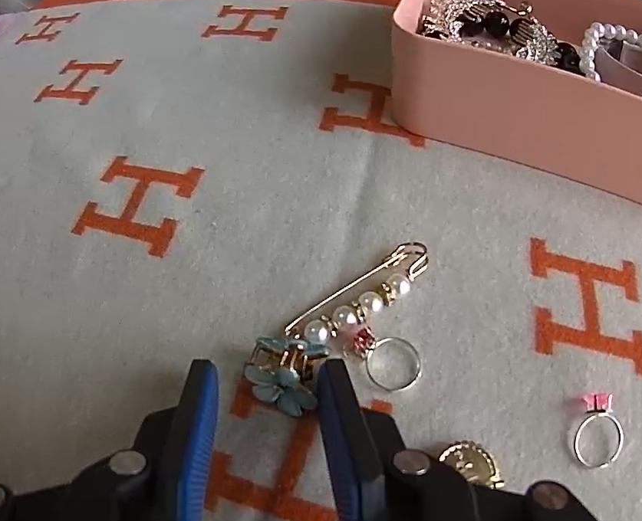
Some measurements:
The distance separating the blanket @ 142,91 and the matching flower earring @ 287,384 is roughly 7 in.
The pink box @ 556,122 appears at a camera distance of 6 in.
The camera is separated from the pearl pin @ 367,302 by 6 in.
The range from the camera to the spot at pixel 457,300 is 6 in.
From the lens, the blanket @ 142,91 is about 9 in away.
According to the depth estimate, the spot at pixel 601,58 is 7 in from the camera.
